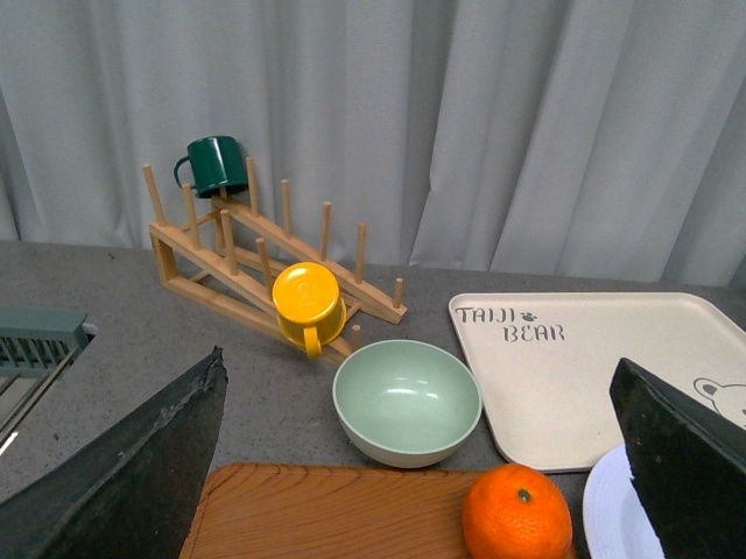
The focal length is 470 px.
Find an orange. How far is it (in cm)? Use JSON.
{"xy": [518, 515], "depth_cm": 30.7}
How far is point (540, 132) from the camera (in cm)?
58.3
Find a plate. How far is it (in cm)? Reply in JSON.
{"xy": [604, 522], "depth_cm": 35.9}
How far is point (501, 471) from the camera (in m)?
0.337
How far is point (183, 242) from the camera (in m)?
0.567
